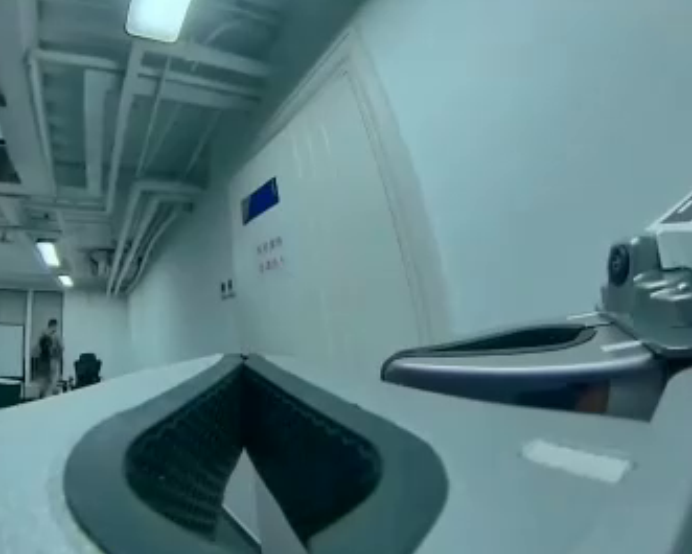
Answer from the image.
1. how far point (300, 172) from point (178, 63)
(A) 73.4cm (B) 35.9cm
(A)
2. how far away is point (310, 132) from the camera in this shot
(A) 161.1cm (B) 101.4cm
(B)
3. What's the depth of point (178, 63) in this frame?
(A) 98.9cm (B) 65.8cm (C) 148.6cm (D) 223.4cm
(A)
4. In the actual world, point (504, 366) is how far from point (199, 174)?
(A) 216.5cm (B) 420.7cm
(A)
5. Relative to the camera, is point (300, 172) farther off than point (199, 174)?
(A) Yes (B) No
(B)
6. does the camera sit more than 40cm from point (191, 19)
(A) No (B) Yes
(B)
